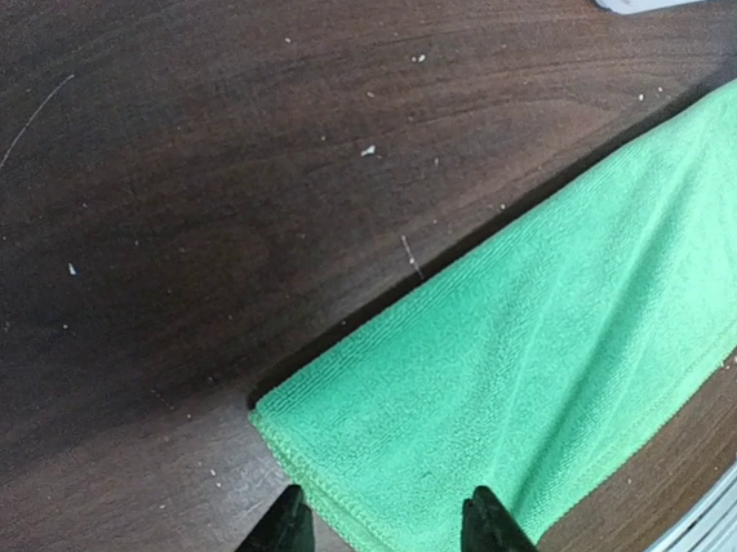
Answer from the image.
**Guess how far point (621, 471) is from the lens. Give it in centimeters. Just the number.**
19.6

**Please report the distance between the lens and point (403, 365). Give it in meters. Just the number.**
0.159

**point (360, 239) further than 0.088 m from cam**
Yes

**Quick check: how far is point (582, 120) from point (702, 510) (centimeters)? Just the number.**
28.8

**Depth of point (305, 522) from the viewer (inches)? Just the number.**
3.1

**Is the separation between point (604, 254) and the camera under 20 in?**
Yes

